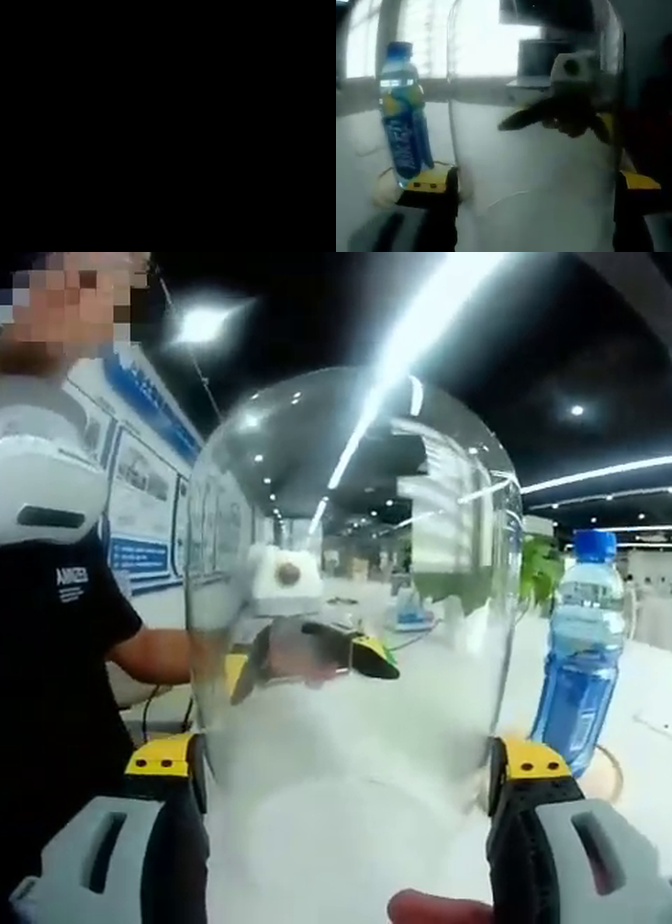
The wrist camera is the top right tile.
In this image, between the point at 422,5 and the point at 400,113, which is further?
the point at 422,5

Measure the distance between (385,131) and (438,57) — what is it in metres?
1.703

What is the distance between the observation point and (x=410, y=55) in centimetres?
21.0

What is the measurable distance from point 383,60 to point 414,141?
2589 mm

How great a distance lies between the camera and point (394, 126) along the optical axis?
20.5 cm

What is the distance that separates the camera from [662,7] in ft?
2.302

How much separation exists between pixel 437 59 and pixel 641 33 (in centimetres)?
183.0

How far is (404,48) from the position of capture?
0.199 m

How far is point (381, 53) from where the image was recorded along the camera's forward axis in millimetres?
2028

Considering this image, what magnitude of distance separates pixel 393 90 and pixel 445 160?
224mm

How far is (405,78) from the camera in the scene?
19.9cm

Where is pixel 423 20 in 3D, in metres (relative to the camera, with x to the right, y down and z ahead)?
(-0.971, -1.120, 1.657)

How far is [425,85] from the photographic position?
1820mm

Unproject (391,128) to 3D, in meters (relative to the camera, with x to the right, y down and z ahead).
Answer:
(-0.148, 0.011, 0.206)

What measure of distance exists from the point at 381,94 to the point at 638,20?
4.640 ft

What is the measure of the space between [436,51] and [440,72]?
22.5 centimetres

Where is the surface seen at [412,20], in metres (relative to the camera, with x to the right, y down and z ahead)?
(-1.156, -1.174, 1.711)

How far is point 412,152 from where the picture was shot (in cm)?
22.2

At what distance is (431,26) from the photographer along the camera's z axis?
1.632 m

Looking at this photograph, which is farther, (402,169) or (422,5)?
(422,5)
